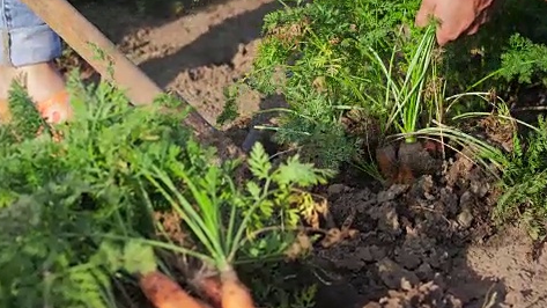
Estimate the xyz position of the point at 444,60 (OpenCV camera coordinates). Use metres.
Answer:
(0.47, -0.25, 2.68)

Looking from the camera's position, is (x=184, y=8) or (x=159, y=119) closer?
(x=159, y=119)

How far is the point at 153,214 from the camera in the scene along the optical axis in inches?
67.2

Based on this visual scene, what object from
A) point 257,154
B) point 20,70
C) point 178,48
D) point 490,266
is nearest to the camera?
point 257,154

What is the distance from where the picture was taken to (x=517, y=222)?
2.41 meters

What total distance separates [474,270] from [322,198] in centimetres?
48

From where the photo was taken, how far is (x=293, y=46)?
2.53 m

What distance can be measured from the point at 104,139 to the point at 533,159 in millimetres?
1263

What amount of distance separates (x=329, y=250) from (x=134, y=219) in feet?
1.96

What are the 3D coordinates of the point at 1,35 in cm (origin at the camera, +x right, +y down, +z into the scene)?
(-78, -34, 280)

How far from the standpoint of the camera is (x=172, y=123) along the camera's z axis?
1.77m

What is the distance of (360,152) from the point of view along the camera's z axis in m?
2.54

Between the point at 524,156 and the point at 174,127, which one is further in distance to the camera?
the point at 524,156

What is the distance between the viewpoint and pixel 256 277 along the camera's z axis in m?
1.85

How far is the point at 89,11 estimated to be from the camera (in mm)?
3857

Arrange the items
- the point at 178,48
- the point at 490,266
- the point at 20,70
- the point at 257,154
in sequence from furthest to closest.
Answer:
1. the point at 178,48
2. the point at 20,70
3. the point at 490,266
4. the point at 257,154

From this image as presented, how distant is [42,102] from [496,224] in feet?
4.28

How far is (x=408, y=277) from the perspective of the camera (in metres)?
2.06

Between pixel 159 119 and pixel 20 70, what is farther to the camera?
pixel 20 70

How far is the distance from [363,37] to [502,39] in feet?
1.36

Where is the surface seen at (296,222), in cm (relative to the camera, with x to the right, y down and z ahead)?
(4, 13, 184)

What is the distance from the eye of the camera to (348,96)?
8.51ft

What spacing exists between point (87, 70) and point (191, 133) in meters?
1.72
